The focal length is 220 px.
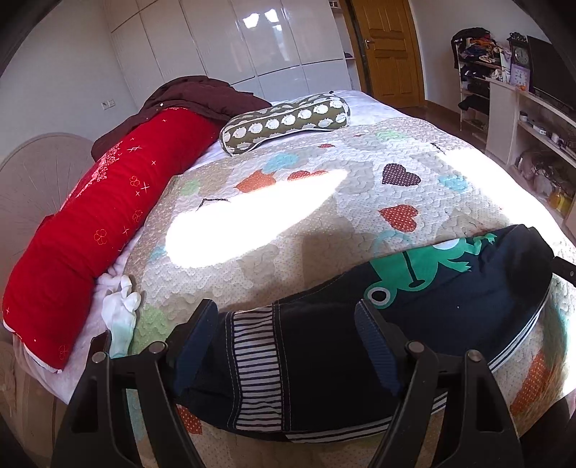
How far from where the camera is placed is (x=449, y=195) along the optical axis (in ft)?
0.94

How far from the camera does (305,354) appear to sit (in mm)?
178

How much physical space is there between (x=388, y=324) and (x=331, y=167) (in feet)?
1.29

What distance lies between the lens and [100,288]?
0.36m

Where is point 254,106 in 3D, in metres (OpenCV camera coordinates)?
(-0.129, -0.554, 0.773)

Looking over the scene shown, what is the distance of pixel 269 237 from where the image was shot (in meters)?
0.33

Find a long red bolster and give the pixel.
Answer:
(90, 230)

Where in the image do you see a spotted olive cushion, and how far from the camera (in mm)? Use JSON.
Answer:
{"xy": [288, 120], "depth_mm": 585}

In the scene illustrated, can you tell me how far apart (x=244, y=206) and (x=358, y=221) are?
21.8 centimetres

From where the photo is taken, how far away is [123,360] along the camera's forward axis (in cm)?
5.9

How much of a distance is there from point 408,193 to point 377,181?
0.06 m

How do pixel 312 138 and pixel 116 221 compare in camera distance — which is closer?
pixel 116 221

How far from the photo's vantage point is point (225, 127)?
24.48 inches

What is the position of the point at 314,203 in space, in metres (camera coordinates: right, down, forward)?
(0.046, -0.063, 0.358)

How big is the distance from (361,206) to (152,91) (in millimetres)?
2406

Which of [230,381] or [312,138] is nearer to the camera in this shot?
[230,381]

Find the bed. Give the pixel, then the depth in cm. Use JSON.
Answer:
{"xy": [324, 201], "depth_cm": 35.6}

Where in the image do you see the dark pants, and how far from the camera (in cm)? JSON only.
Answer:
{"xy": [449, 298], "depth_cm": 17.5}

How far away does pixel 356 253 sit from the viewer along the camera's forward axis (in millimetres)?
270

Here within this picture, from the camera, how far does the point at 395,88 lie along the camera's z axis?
2071 millimetres

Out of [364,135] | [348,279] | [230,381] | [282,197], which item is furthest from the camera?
[364,135]
